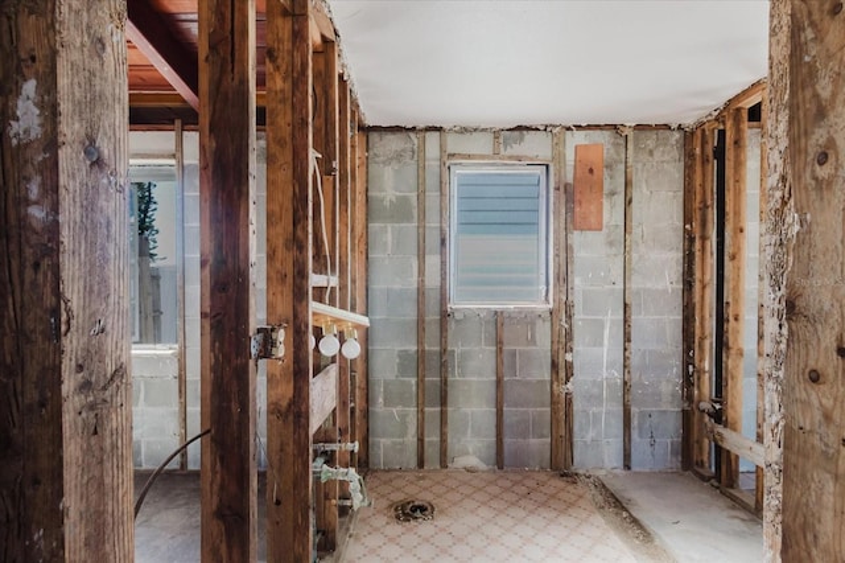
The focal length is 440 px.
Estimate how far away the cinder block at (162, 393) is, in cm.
324.2
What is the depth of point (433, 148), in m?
3.281
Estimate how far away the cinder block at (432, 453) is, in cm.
327.7
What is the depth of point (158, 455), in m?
3.244
